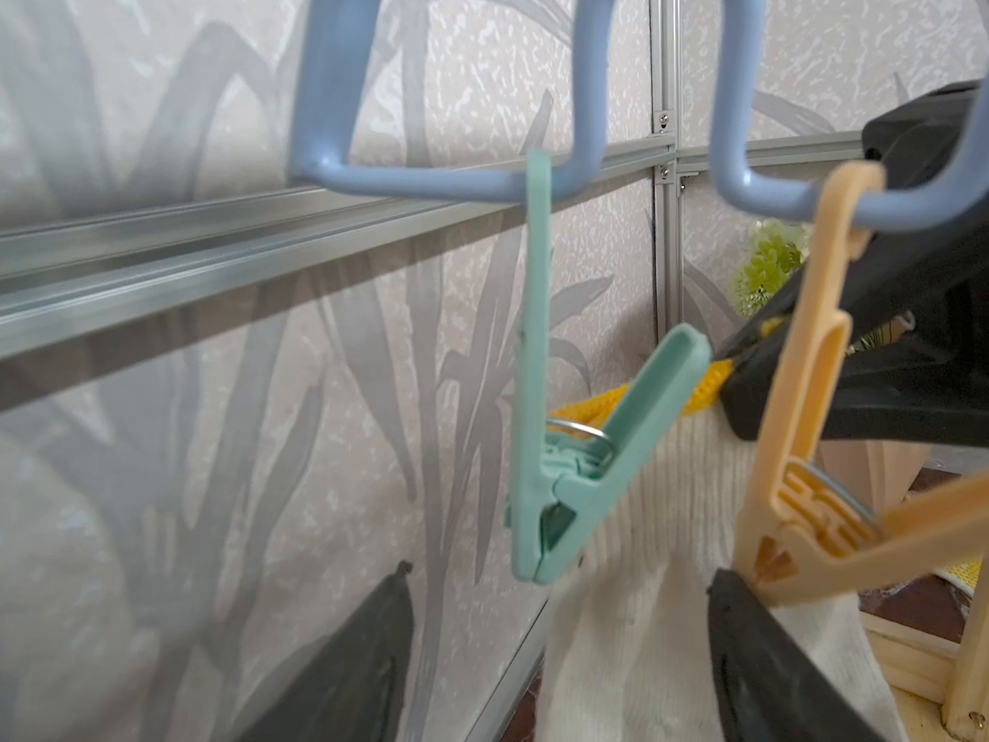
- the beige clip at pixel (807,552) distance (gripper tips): 4.9 centimetres
